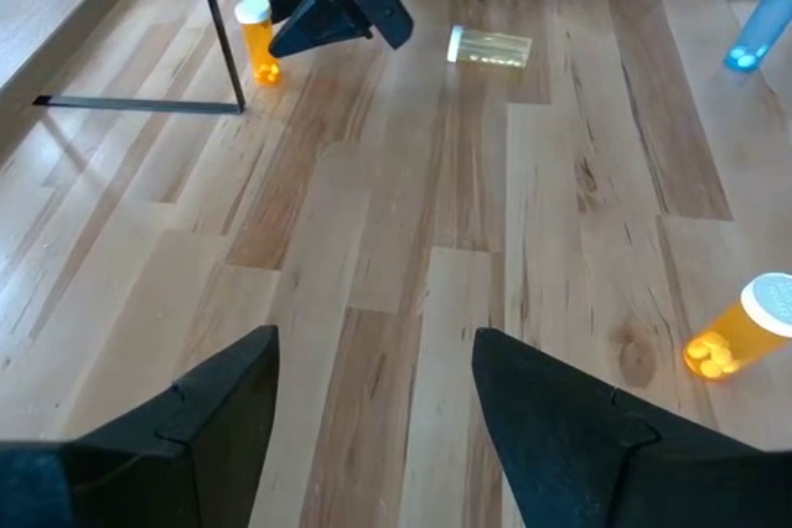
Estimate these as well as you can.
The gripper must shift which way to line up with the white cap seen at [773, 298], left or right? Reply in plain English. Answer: The white cap seen at [773, 298]? right.
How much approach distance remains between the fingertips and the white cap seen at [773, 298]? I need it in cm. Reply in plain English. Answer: 7.7 cm along the approach axis.
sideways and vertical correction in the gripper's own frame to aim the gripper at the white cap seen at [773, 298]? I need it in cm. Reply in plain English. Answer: You'd move 16.3 cm right and 2.0 cm down.
